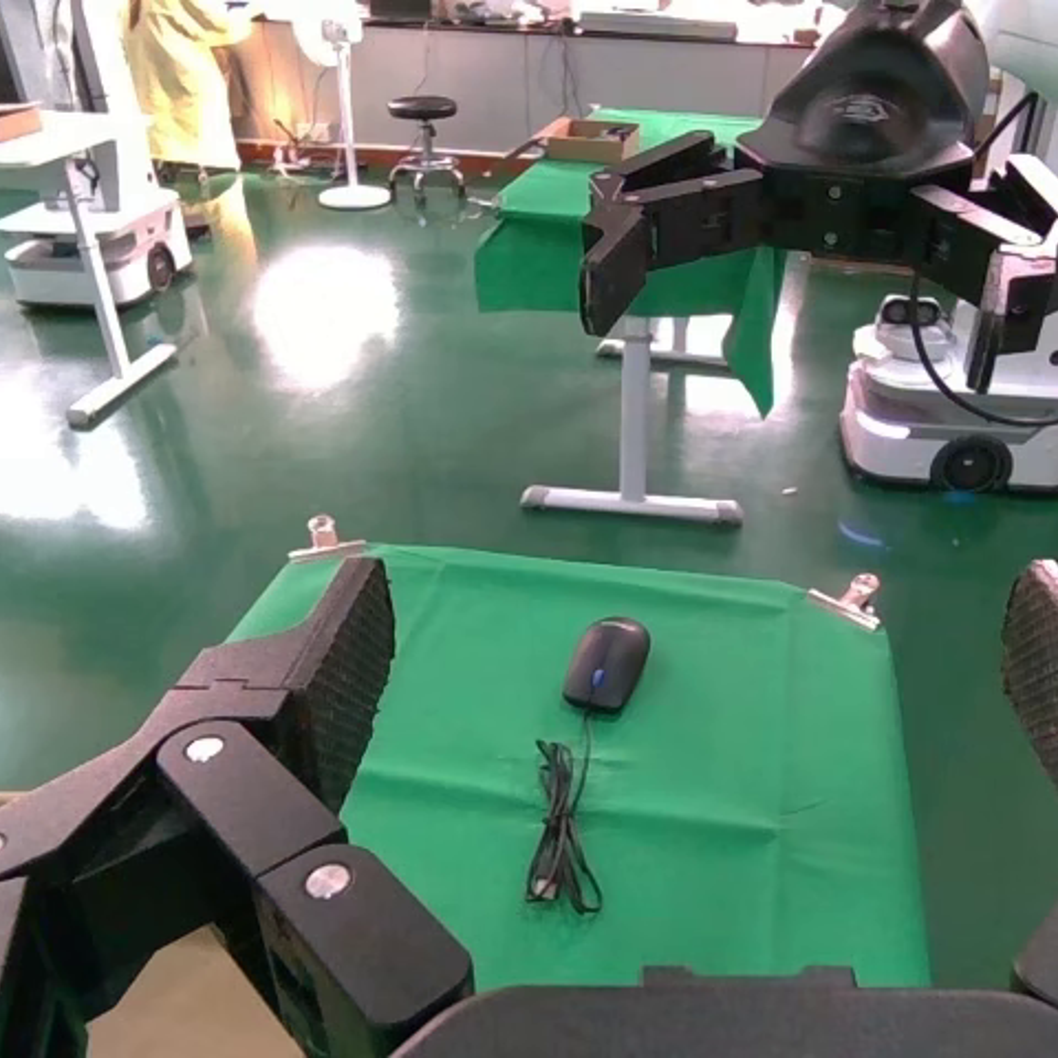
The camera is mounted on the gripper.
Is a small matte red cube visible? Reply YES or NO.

NO

